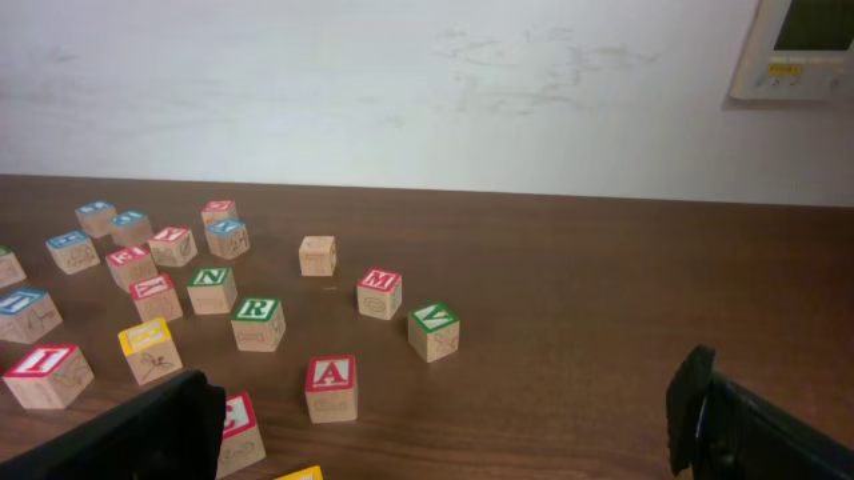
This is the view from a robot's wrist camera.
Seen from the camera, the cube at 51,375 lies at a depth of 28.2 cm.
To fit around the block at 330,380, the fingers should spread 3.2 cm.
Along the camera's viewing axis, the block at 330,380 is 27.8 cm out.
